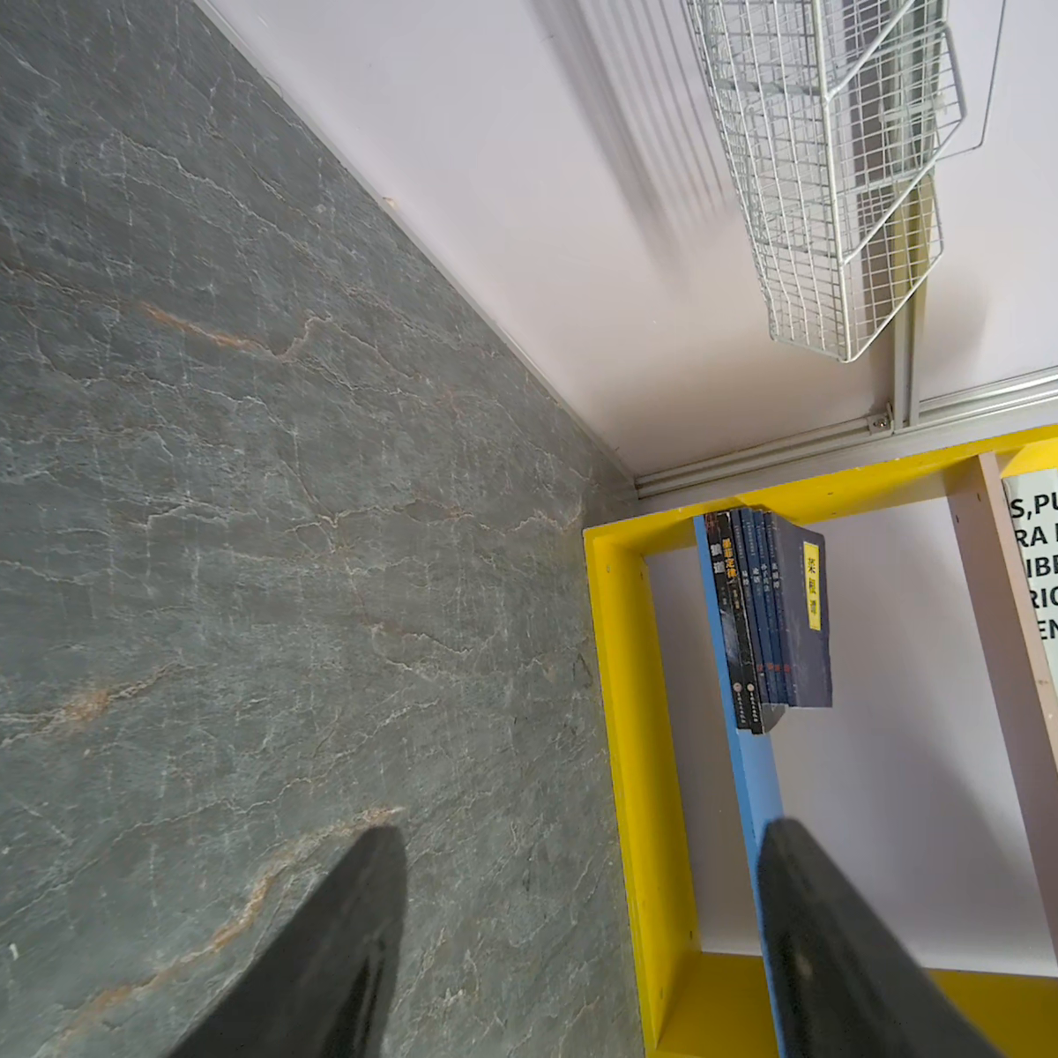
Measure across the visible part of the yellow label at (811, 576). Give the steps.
Actual span: about 9.0 cm
Opposite edges: (811, 543), (813, 629)
Apparent span = sqrt((813 - 811)^2 + (629 - 543)^2) = 86 px
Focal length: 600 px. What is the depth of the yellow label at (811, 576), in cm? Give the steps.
Depth = focal length * actual span / apparent span = 600 * 9.0 / 86 = 62.8 cm
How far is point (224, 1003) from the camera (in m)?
0.065
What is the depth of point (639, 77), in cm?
43.3
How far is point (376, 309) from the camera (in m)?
0.434
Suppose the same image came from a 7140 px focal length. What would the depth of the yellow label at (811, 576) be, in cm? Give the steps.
Depth = focal length * actual span / apparent span = 7140 * 9.0 / 86 = 747.2 cm
